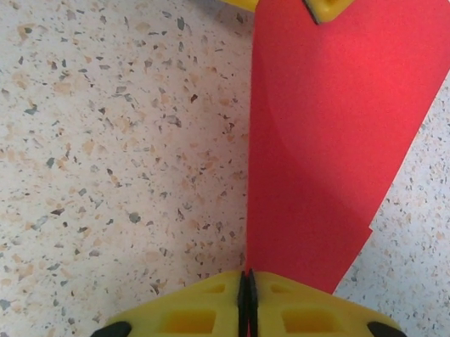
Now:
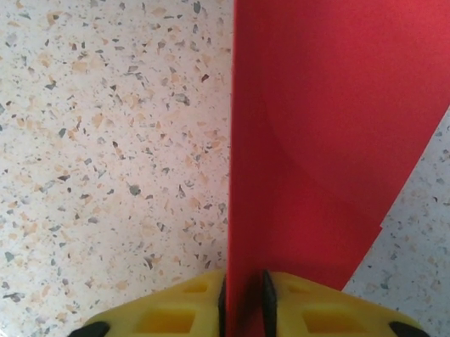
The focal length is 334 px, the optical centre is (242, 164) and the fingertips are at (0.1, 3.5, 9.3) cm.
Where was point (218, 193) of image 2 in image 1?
[215, 213]
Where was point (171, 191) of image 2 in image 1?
[171, 215]
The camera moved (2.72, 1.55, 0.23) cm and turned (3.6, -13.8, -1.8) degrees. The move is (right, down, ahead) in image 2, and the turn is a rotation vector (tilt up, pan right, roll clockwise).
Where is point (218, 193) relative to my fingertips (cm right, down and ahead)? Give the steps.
Same point in image 1: (215, 213)
Lens distortion: small
Corrected for the turn = (215, 213) rotated by (-3.6, 13.8, 1.8) degrees = (294, 236)
Parallax in x = 294 - 218 = 76 px
Pixels from centre = 294 - 242 = 52 px
Depth = (focal length * move right - pixels from centre * move ahead) / parallax = (334 * 2.72 - 52 * 0.23) / 76 = (908.48 - 11.96) / 76 = 896.52 / 76 = 11.8 cm
Right of the camera = (x - centre x) * depth / focal length = (218 - 242) * 11.8 / 334 = -0.8 cm
Down from the camera = (y - centre y) * depth / focal length = (193 - 164) * 11.8 / 334 = 1.0 cm
Offset = (right, down, depth) - fingertips = (-0.8, 1.0, 11.8) - (0.1, 3.5, 9.3) = (-0.9, -2.5, 2.5) cm
Between the fingers? no
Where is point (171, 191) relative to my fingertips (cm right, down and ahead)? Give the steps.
Same point in image 1: (171, 215)
Lens distortion: small
Corrected for the turn = (171, 215) rotated by (-3.6, 13.8, 1.8) degrees = (250, 234)
Parallax in x = 250 - 171 = 79 px
Pixels from centre = 250 - 242 = 8 px
Depth = (focal length * move right - pixels from centre * move ahead) / parallax = (334 * 2.72 - 8 * 0.23) / 79 = (908.48 - 1.84) / 79 = 906.64 / 79 = 11.5 cm
Right of the camera = (x - centre x) * depth / focal length = (171 - 242) * 11.5 / 334 = -2.4 cm
Down from the camera = (y - centre y) * depth / focal length = (191 - 164) * 11.5 / 334 = 0.9 cm
Offset = (right, down, depth) - fingertips = (-2.4, 0.9, 11.5) - (0.1, 3.5, 9.3) = (-2.5, -2.6, 2.2) cm
Between the fingers? no
